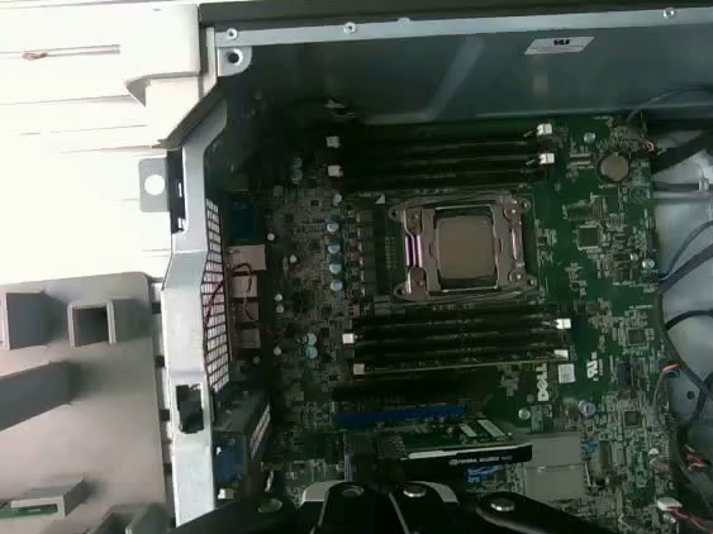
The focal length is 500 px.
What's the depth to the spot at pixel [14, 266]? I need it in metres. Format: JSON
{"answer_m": 0.363}
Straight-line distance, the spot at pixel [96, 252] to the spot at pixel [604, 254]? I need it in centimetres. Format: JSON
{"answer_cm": 37.3}
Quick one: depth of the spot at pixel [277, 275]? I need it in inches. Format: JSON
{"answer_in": 13.9}
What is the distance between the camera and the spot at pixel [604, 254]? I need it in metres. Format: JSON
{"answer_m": 0.367}
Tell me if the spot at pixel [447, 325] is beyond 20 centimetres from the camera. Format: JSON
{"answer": true}
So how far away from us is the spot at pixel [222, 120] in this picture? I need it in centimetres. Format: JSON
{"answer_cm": 22.2}
